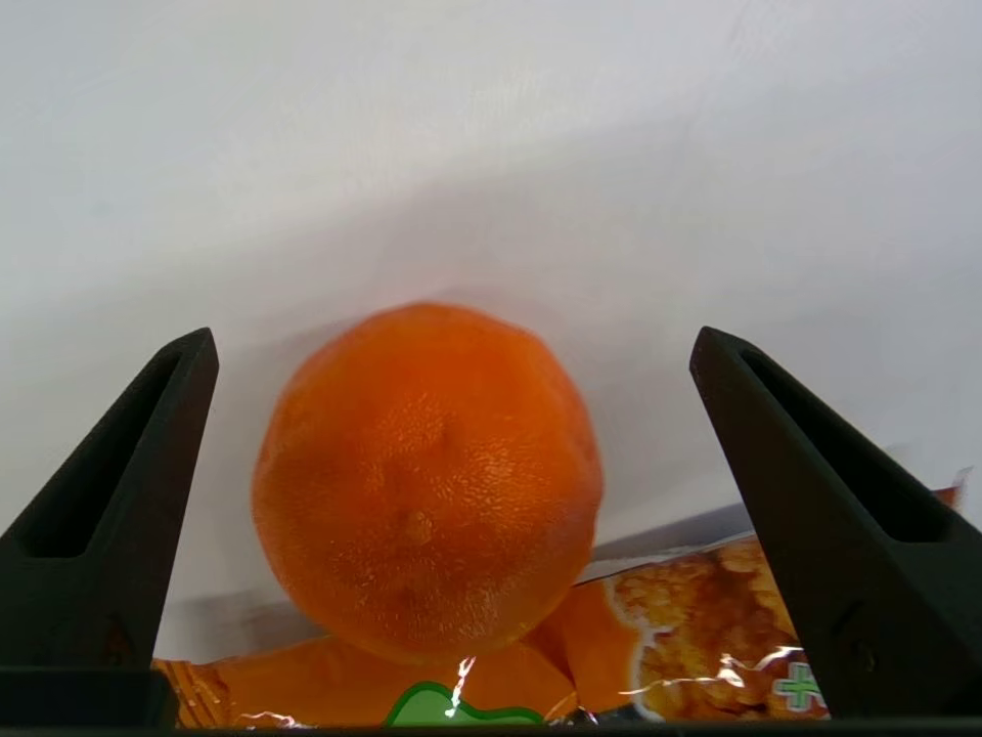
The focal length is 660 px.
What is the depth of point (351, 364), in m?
0.125
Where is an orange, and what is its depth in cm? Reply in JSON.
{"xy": [429, 479], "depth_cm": 11.4}
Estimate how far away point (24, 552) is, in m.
0.075
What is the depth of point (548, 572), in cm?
12.3
